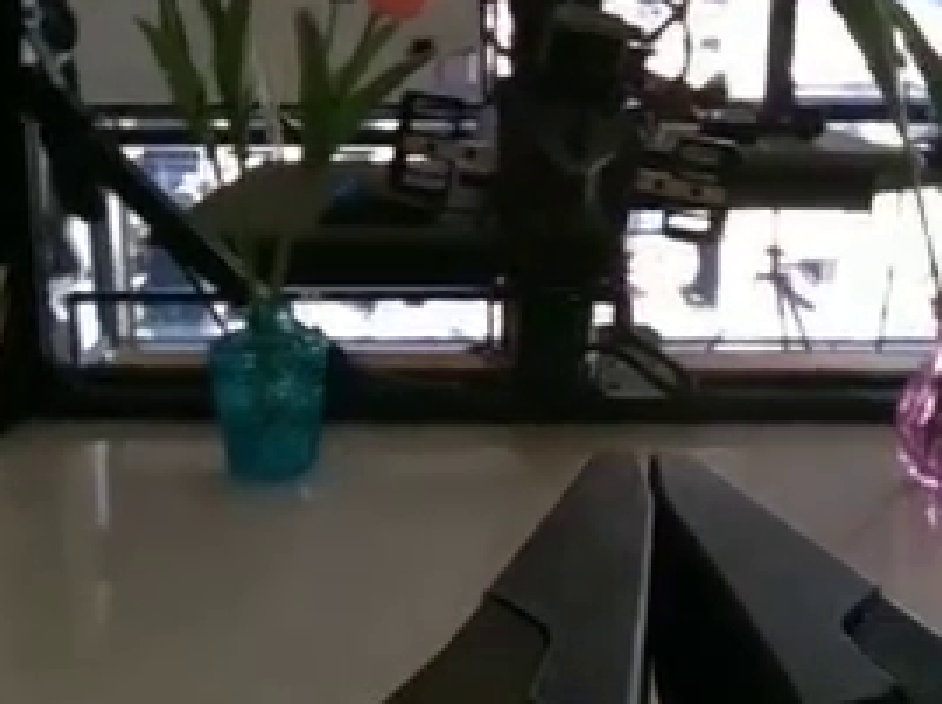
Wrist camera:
**Which side edge of the image, right or left, would the blue vase reach if pushed sideways along the longest route out?**
right

**If you stood behind the camera looking the way it points, which hand would be on the side of the blue vase: left or right?**
left

